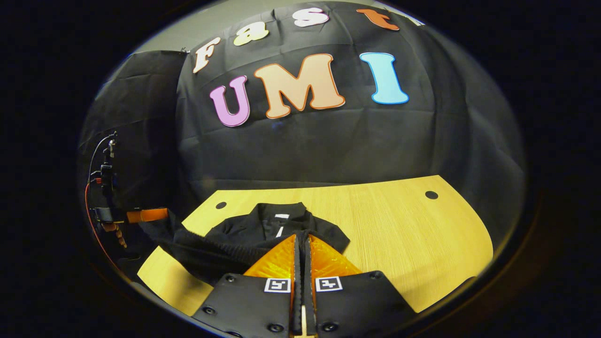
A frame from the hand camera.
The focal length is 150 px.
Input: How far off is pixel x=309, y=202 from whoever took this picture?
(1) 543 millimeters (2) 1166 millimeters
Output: 1
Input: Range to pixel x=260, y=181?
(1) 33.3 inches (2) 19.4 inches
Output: 1
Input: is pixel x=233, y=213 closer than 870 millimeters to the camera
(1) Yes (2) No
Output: 1
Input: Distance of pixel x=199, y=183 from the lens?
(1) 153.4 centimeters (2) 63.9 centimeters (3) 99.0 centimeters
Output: 3
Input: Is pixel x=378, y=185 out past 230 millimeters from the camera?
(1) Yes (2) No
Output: 1
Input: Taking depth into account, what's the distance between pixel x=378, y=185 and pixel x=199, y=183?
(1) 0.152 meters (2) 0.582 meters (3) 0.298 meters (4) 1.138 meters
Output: 4
